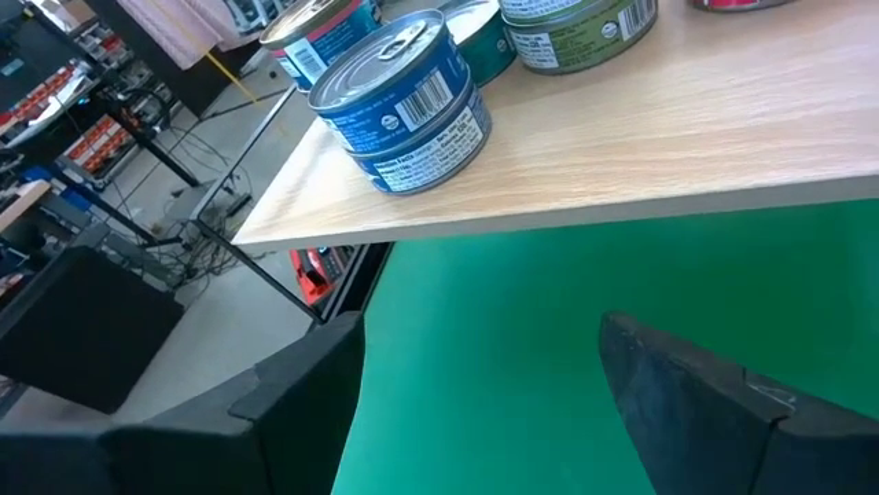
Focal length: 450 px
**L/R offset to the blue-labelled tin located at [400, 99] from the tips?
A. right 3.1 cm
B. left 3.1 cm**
B. left 3.1 cm

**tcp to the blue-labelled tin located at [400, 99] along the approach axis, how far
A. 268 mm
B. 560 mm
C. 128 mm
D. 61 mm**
C. 128 mm

